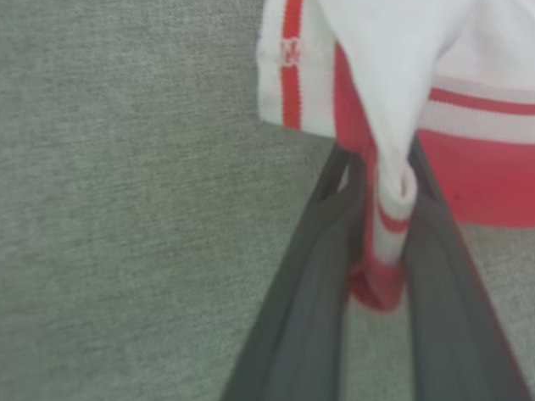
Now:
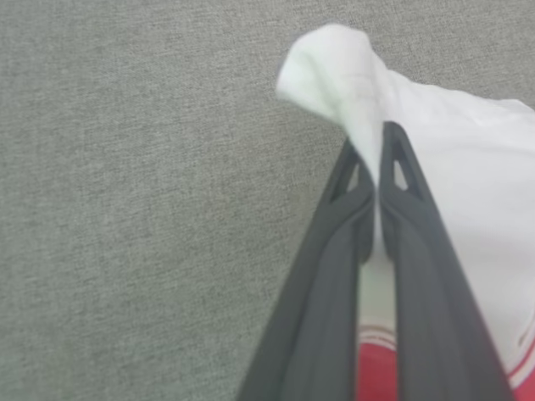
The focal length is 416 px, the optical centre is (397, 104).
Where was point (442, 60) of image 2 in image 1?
out of view
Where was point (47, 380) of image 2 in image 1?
out of view
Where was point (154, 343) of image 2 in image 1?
out of view
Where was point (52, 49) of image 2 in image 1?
out of view
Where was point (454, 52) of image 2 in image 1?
out of view
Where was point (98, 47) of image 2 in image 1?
out of view
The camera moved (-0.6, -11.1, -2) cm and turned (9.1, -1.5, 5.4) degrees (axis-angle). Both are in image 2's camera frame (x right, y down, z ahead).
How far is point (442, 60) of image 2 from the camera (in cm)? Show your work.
Match in image 1: out of view, so can't triangulate
Estimated depth ~ 22.3 cm
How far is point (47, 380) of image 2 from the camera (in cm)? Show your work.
Match in image 1: out of view, so can't triangulate
Estimated depth ~ 14.6 cm
